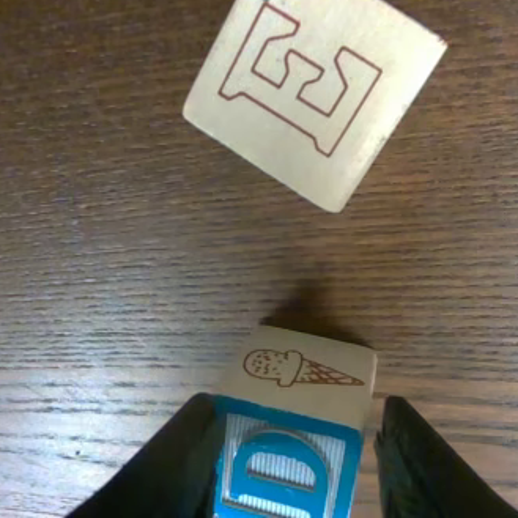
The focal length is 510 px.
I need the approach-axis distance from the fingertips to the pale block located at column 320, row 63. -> 0.008 meters.
